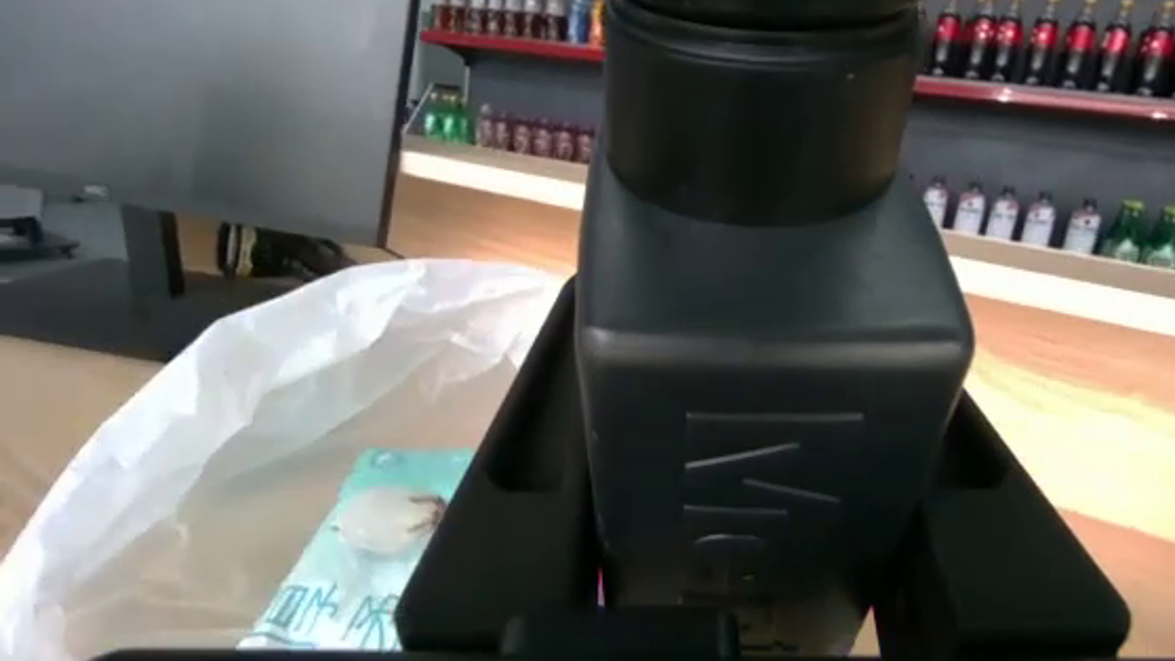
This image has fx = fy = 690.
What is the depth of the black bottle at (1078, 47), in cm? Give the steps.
Physical size ~ 17.4 cm
Edge pixels: (1077, 87), (1079, 14)
Size in the image = sqrt((1079 - 1077)**2 + (87 - 14)**2) = 73 px
Depth = focal length * physical size / size in the image = 690 * 17.4 / 73 = 164.5 cm
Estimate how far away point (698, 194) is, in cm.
6.8
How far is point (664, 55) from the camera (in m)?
0.062
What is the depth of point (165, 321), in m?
0.584
